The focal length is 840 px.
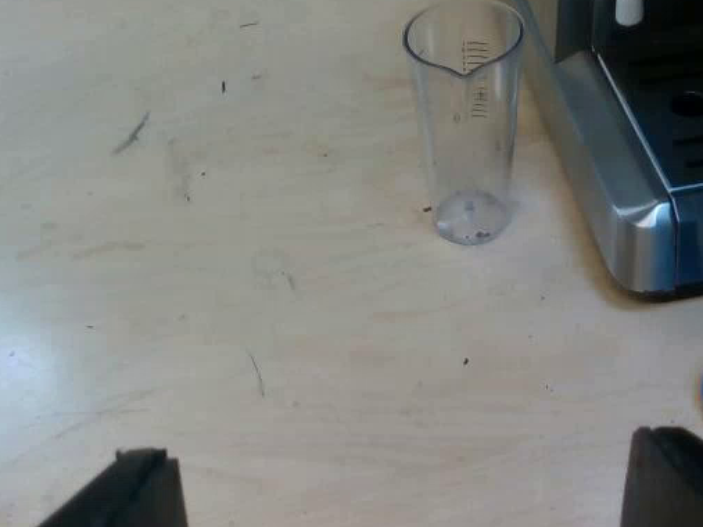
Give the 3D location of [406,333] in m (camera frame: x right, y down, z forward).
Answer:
(0.027, 0.035, 0.414)

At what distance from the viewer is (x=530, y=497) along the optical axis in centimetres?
34.7

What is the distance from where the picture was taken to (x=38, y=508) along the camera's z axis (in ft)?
1.246

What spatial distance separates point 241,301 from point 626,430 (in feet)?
0.665

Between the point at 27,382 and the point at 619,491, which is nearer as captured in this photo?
the point at 619,491

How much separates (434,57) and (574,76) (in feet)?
0.296

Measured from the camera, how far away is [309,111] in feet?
1.778

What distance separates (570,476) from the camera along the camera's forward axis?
350 mm

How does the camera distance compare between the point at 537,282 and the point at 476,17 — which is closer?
the point at 476,17

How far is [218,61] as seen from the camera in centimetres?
59.2

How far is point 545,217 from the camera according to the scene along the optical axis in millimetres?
451

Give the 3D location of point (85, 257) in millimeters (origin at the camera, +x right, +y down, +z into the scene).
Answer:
(-150, -3, 483)

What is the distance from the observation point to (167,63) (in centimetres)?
59.9

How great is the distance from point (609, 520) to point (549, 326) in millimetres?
101

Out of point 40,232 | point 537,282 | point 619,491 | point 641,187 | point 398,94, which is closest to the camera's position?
point 619,491

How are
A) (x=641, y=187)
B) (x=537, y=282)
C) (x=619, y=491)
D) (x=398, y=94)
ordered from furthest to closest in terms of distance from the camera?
(x=398, y=94) → (x=537, y=282) → (x=641, y=187) → (x=619, y=491)

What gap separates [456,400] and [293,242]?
0.138 meters

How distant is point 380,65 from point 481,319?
0.223 metres

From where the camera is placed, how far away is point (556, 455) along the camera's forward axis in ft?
1.174

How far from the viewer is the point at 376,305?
428 mm

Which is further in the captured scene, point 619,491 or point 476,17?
point 476,17

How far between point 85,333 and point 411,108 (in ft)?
0.773

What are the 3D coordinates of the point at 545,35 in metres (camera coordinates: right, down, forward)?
(0.106, -0.124, 0.465)
